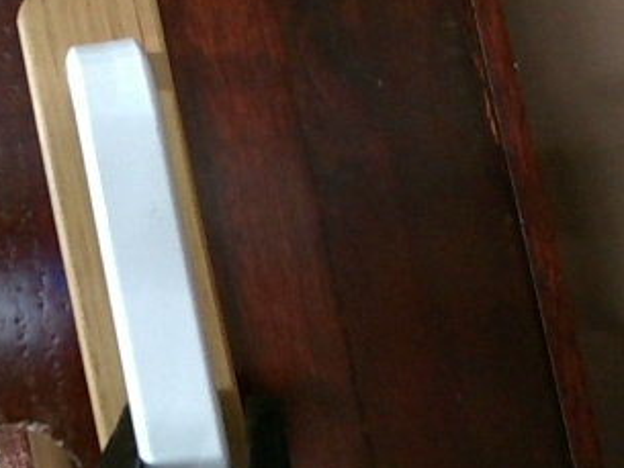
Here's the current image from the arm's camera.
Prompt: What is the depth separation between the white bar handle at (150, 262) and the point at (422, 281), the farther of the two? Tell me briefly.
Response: Close to 5.9 in.

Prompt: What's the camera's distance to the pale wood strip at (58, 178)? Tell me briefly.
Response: Around 6.1 in.

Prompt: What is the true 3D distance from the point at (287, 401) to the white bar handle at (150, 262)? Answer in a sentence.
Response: It's about 2.1 in.

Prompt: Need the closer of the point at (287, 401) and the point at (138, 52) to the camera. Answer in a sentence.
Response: That would be the point at (138, 52).

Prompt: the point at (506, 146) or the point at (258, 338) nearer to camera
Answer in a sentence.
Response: The closer one is the point at (258, 338).

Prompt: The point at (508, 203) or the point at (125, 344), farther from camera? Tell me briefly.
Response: Looks like the point at (508, 203).

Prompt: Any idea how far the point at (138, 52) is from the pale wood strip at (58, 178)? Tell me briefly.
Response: Estimated: 1.3 in.

